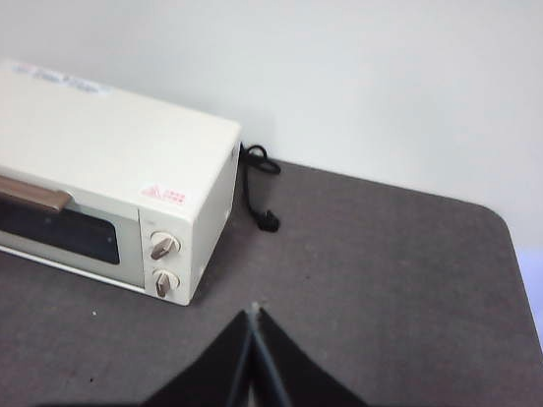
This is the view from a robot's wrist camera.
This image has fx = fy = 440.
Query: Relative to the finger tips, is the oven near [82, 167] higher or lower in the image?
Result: The oven near [82, 167] is higher in the image.
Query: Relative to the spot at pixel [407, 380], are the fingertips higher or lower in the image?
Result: In the image, the fingertips appear higher than the spot at pixel [407, 380].
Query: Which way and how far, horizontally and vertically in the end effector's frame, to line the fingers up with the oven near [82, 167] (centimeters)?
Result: Move 20.0 cm left and 4.2 cm down.
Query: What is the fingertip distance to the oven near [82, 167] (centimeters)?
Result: 44.4 cm away.
